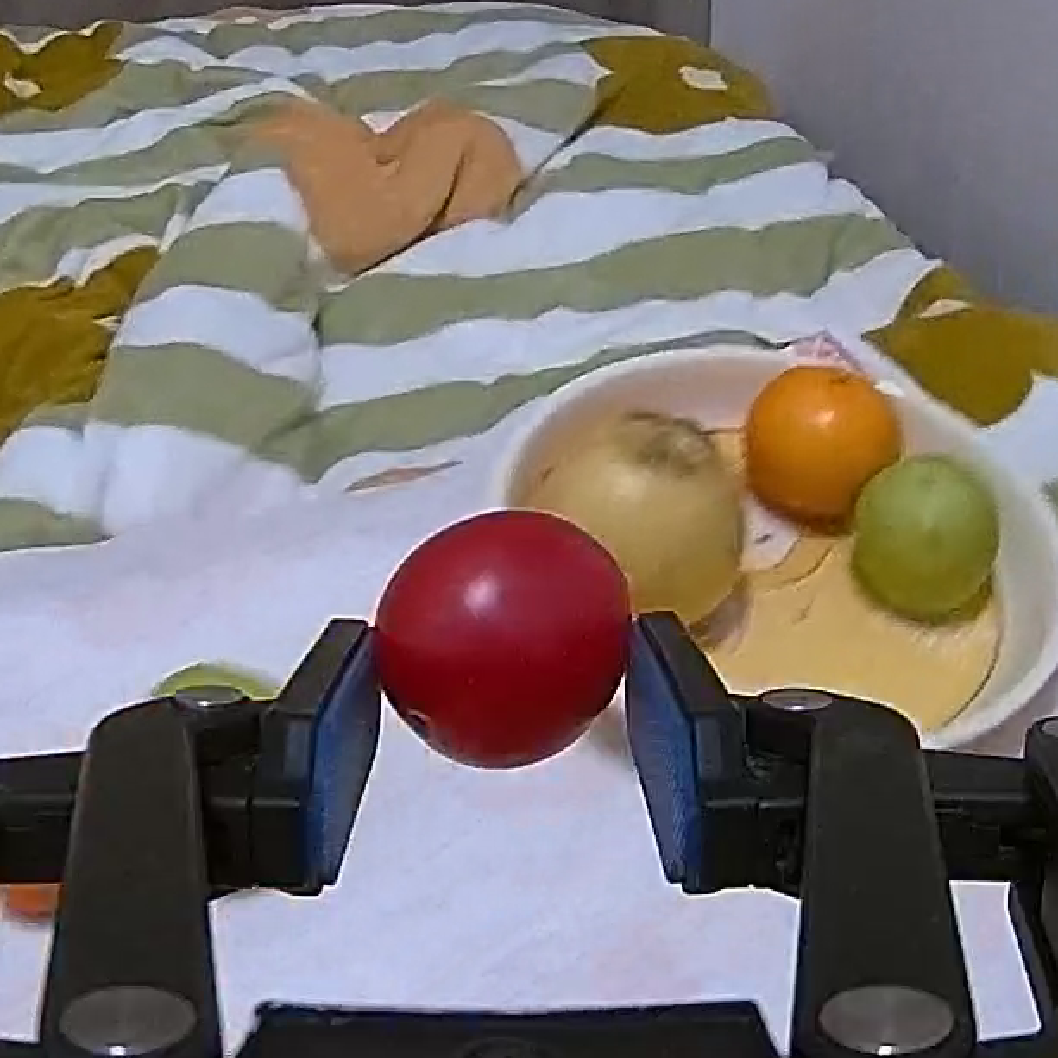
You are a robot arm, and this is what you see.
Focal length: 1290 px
If the image were rotated 180 degrees, which side would the bowl seen at [799, 622] be on, right or left?
left
To push the bowl seen at [799, 622] aside, should the gripper travel along the left or right part of the frame?
right
